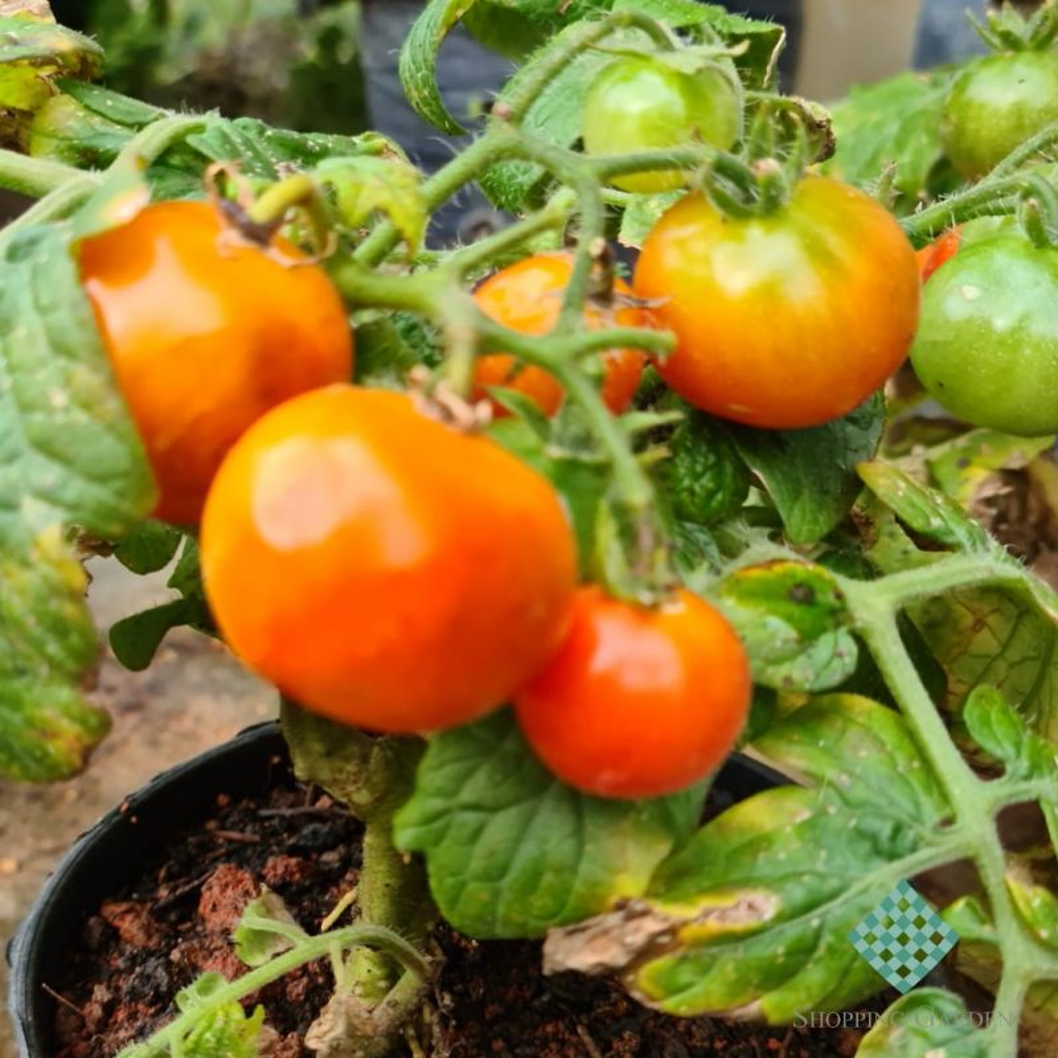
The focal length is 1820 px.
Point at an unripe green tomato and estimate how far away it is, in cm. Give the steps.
Location: (660, 114)
Edges: (583, 127), (741, 101)
Size in pixels = √((741 − 583)² + (127 − 101)²) = 160 px
Physical size ≈ 2.3 cm
Depth = focal length × physical size ÷ size in pixels = 1820 × 2.3 ÷ 160 = 26.2 cm
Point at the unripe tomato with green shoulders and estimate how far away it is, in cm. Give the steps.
Location: (782, 303)
Edges: (652, 311), (919, 295)
Size in pixels = √((919 − 652)² + (311 − 295)²) = 267 px
Physical size ≈ 3.3 cm
Depth = focal length × physical size ÷ size in pixels = 1820 × 3.3 ÷ 267 = 22.5 cm
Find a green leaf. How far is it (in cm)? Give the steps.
Location: (779, 880)
Edges: (640, 999), (922, 757)
Size in pixels = √((922 − 640)² + (999 − 757)²) = 372 px
Physical size ≈ 4.4 cm
Depth = focal length × physical size ÷ size in pixels = 1820 × 4.4 ÷ 372 = 21.5 cm
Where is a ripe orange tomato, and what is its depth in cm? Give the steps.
Location: (386, 561)
Edges: (214, 484), (561, 640)
Size in pixels = √((561 − 214)² + (640 − 484)²) = 380 px
Physical size ≈ 3.6 cm
Depth = focal length × physical size ÷ size in pixels = 1820 × 3.6 ÷ 380 = 17.2 cm
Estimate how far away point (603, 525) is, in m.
0.190
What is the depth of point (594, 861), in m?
0.206
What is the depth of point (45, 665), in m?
0.193
